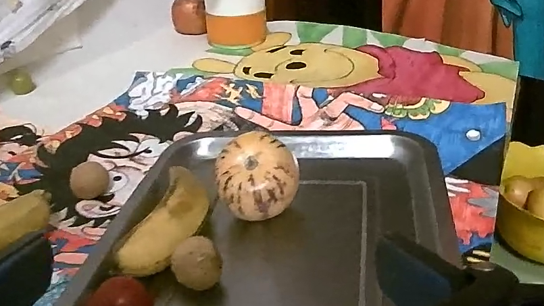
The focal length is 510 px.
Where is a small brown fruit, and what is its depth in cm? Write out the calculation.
Location: (196, 261)
Edge pixels: (184, 240), (209, 290)
Apparent size = √((209 - 184)² + (290 - 240)²) = 56 px
True size ≈ 3.0 cm
Depth = focal length × true size / apparent size = 510 × 3.0 / 56 = 27.3 cm
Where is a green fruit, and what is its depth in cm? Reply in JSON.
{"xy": [19, 82], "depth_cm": 54.3}
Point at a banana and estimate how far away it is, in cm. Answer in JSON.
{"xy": [165, 231], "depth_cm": 27.6}
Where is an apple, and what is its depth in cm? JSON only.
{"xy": [190, 11], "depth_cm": 68.9}
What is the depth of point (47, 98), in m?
0.53
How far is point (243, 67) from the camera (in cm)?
58.1
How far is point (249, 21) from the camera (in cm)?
62.7
